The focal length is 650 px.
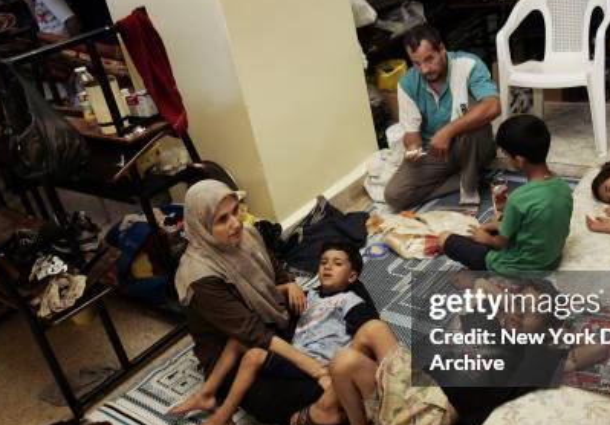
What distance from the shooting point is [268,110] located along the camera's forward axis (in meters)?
3.24

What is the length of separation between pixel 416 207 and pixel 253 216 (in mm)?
880

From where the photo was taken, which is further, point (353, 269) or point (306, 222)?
point (306, 222)

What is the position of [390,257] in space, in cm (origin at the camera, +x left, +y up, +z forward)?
(-41, -22, 308)

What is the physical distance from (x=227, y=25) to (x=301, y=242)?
3.68ft

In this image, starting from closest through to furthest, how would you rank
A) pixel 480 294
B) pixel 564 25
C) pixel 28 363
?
1. pixel 480 294
2. pixel 28 363
3. pixel 564 25

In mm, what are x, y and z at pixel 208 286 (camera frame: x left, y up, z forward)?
(328, -254, 2217)

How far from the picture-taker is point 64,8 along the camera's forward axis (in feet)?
13.8

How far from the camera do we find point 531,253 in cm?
244

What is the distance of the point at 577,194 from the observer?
3017mm

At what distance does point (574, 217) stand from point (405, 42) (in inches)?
46.6

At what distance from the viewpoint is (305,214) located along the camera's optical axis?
3502mm

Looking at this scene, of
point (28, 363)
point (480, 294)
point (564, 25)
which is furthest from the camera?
point (564, 25)

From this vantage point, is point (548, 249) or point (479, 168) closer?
point (548, 249)

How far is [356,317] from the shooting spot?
89.4 inches

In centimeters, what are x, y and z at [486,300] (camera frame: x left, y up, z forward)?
(-67, -32, 235)

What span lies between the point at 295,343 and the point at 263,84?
4.57 ft

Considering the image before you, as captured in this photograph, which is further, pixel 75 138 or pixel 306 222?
pixel 306 222

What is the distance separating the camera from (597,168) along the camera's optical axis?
3157 mm

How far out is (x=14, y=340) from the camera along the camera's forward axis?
10.9 ft

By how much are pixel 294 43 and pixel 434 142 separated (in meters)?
0.88

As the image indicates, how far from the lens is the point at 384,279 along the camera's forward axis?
2914mm

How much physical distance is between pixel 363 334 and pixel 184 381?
0.97m
